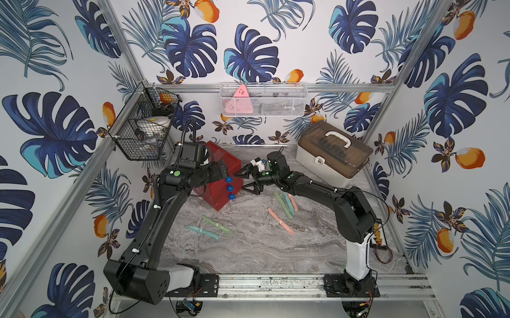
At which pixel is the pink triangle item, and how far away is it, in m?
(240, 105), 0.894 m
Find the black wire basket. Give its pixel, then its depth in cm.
(141, 131), 84.1 cm
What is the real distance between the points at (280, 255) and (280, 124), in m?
0.706
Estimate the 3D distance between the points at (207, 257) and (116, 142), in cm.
56.9
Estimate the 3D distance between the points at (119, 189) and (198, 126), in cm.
53.7
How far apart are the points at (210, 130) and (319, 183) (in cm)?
79.3
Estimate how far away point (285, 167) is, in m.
0.733
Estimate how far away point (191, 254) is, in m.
0.841
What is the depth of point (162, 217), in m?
0.442
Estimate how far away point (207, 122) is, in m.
1.155
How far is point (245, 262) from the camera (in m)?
0.823
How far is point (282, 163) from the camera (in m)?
0.722
